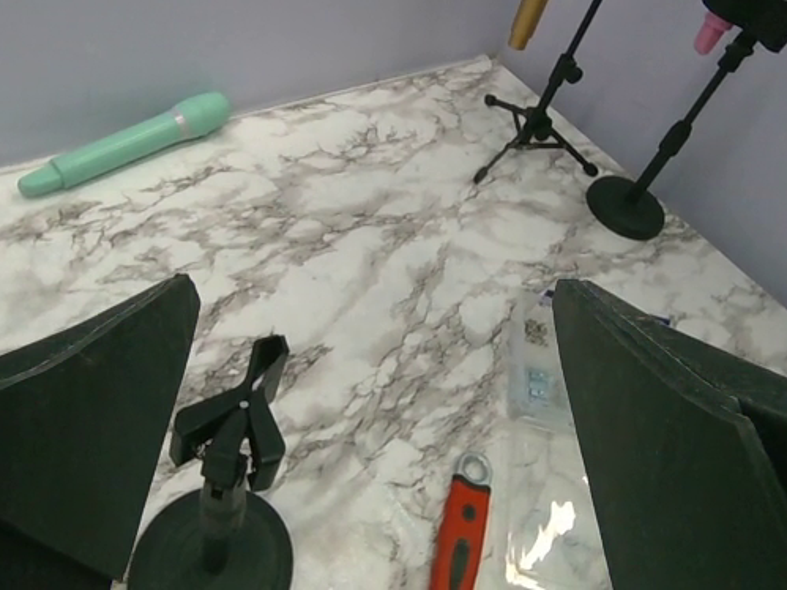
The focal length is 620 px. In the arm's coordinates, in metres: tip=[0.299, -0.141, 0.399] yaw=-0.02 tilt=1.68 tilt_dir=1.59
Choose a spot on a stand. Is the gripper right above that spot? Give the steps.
Stand: at (216, 538)
Going straight down, the gripper lands: below the image
Offset right in the image ≈ -0.032 m
Offset up in the image ≈ 0.036 m
Image right, in the arm's axes = (cos(yaw), sin(yaw)) = (cos(-0.02), sin(-0.02)) = (1.000, -0.020)
Image up, in the arm's axes = (-sin(yaw), cos(yaw)) = (0.020, 1.000)
Move = offset right × image right + offset up × image up = -0.032 × (1.000, -0.020) + 0.036 × (0.020, 1.000) = (-0.031, 0.037) m
Goal = tip + move = (0.299, -0.141) + (-0.031, 0.037) = (0.268, -0.104) m
Length of the move = √((-0.031)² + 0.037²) = 0.048 m
Lined up (within 0.02 m)? 0.048 ≥ 0.02, so no
